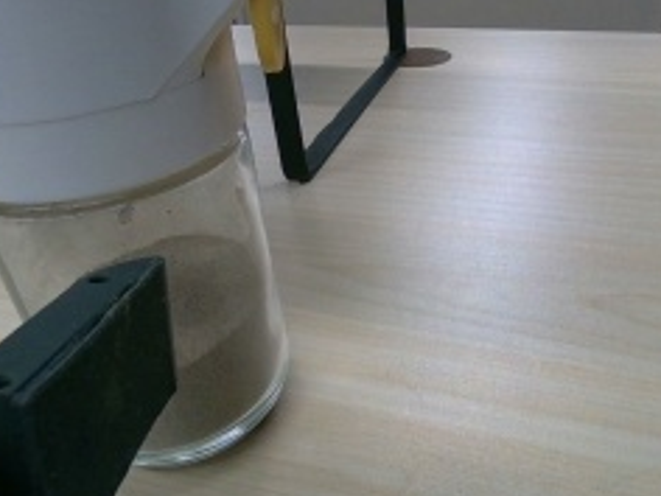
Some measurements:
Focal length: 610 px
(1) Please report the distance between the lens and the point at column 127, row 219.
Solution: 10.9 centimeters
(2) Please report the distance between the lens and the point at column 18, row 175.
Solution: 10.2 centimeters
(3) Please report the distance between the lens and the point at column 407, row 326.
Solution: 18.0 centimeters
(4) Please report the distance between the lens and the point at column 71, row 43.
Solution: 9.2 centimeters
(5) Please report the distance between the lens and the point at column 589, row 77.
Solution: 33.9 centimeters
